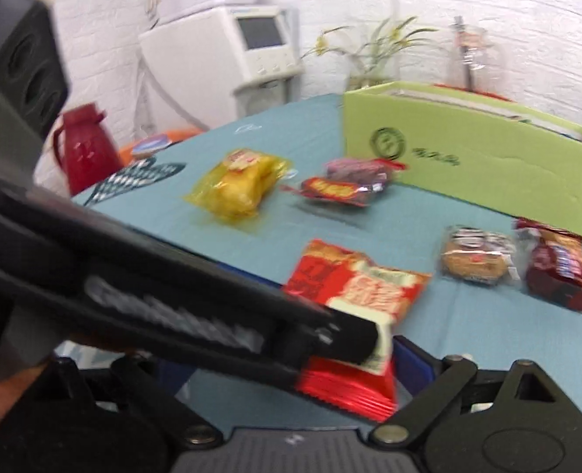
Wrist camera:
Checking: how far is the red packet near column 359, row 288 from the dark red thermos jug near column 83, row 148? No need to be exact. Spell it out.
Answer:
sixty centimetres
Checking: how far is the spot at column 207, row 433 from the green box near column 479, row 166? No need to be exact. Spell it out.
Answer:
thirty centimetres
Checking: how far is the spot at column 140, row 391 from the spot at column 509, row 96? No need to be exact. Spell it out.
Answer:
eighty-three centimetres
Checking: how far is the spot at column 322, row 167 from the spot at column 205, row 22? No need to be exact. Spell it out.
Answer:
sixty centimetres
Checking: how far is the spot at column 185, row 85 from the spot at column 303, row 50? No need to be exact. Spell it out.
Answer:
thirty-five centimetres
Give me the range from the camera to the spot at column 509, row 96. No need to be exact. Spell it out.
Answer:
fifty-eight centimetres
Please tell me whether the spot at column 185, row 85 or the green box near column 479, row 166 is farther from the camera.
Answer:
the spot at column 185, row 85
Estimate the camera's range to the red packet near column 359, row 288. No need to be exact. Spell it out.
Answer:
sixteen centimetres
